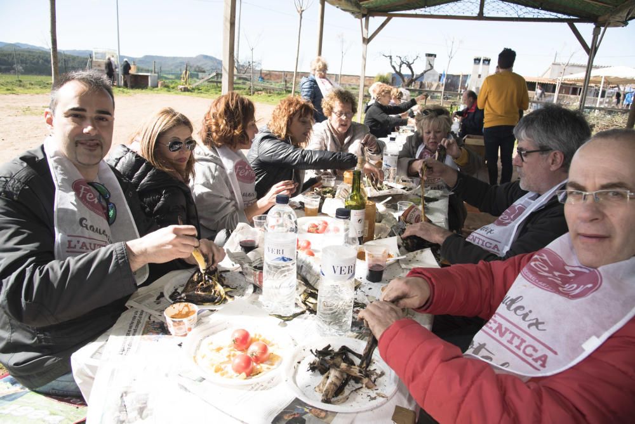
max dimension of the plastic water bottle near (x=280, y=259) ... 299 millimetres
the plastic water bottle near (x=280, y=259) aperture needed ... 73 millimetres
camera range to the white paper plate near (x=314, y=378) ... 890 millimetres
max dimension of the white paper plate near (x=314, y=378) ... 222 millimetres
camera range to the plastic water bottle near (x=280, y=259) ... 1097 millimetres
